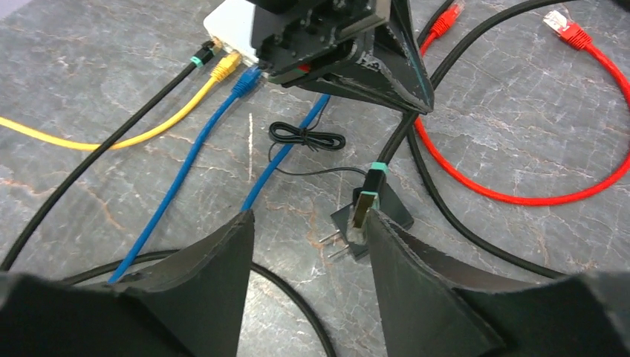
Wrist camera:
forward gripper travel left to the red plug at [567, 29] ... 202 mm.
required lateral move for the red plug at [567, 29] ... Right.
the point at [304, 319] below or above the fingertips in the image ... Below.
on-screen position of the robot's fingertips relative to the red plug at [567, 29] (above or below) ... Below.
